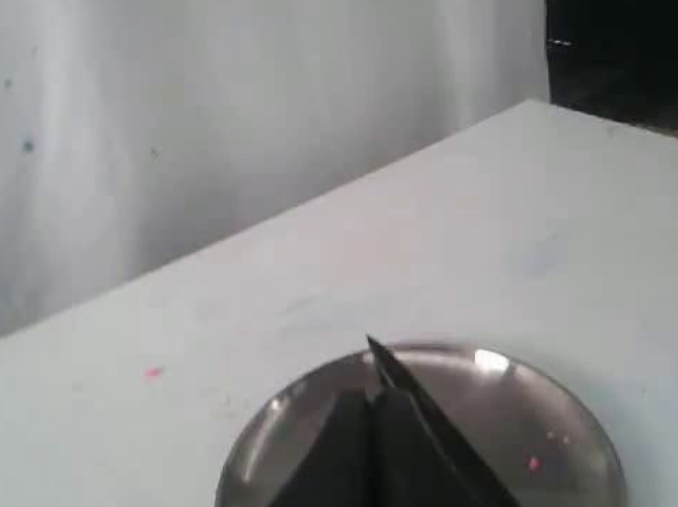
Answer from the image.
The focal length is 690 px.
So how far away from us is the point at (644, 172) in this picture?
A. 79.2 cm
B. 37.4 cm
A

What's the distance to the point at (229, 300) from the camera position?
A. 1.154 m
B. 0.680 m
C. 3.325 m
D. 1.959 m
B

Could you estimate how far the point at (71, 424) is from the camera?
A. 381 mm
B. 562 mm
B

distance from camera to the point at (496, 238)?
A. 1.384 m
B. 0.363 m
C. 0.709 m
C

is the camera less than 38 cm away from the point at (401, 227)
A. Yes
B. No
B

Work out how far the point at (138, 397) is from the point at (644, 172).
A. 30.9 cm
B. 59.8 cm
B

